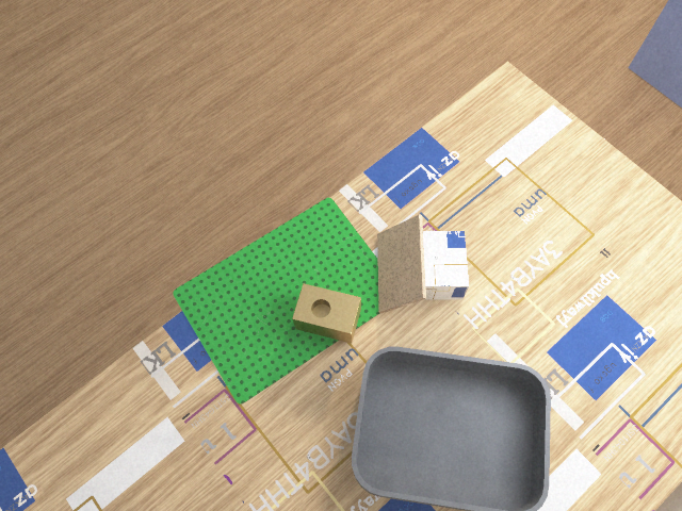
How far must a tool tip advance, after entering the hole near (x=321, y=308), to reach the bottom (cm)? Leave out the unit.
2.1
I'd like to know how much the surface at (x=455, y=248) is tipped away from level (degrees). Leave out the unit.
0
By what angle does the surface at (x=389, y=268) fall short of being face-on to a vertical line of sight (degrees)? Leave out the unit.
48
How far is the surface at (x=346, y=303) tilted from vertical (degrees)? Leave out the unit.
90
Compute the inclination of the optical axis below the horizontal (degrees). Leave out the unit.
67
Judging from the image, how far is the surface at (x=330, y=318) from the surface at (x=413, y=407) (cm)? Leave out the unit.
16.5
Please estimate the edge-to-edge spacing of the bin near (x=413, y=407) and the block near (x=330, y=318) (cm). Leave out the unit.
4.2
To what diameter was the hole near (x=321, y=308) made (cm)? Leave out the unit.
2.7
